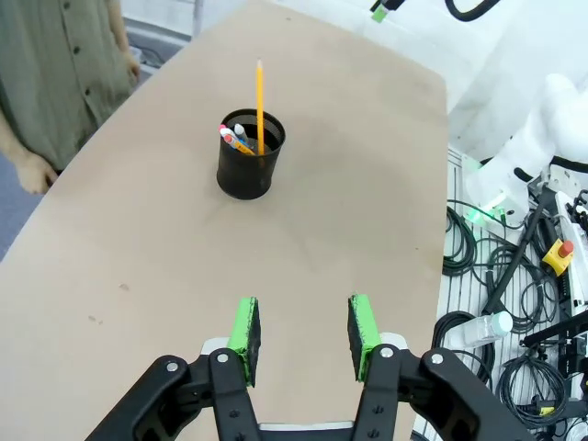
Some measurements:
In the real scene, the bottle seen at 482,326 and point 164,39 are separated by 2.33 m, point to point.
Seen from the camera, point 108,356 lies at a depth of 0.32 m.
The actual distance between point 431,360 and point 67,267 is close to 0.42 m.
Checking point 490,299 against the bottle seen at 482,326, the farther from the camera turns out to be point 490,299.
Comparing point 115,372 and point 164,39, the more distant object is point 164,39.
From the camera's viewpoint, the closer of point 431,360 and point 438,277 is point 431,360.
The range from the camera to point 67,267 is 0.36 m.
